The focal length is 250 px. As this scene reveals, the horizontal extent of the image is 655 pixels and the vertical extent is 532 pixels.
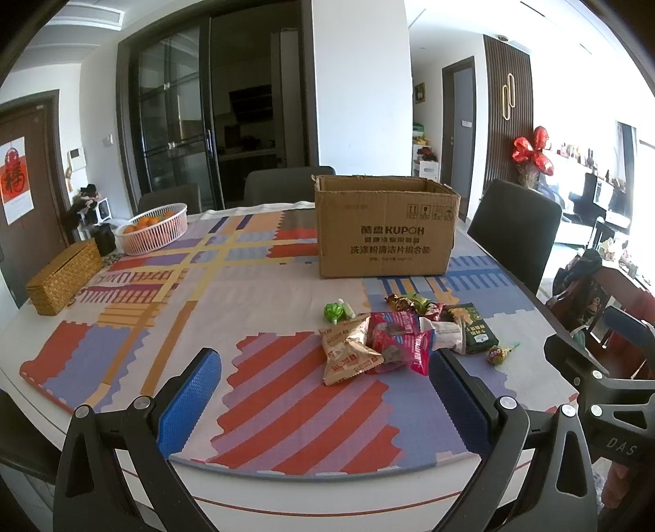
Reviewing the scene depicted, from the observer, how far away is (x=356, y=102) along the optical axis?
1.25 metres

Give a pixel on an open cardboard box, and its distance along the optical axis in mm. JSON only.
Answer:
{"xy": [385, 224], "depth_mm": 372}

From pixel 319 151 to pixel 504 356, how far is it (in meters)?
1.49

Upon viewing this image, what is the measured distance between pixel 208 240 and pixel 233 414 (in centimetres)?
51.0

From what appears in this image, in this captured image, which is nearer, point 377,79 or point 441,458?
point 441,458

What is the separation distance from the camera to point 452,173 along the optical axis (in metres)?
3.19

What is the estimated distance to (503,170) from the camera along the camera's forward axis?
203.0 cm

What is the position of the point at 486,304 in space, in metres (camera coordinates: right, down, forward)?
(0.266, 0.042, 0.351)

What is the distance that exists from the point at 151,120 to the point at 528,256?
7.961 ft

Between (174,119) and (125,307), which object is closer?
(125,307)

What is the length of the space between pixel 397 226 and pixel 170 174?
6.346 ft

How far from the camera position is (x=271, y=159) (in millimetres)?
3178

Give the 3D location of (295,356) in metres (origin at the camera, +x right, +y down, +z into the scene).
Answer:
(-0.035, 0.094, 0.294)

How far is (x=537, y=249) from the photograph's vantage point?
599 millimetres

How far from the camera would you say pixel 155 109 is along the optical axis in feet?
4.16

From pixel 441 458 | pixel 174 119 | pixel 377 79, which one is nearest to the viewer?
pixel 441 458

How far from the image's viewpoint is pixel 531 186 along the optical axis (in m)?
1.94

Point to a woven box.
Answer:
[64, 278]

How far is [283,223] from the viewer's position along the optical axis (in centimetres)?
68.2
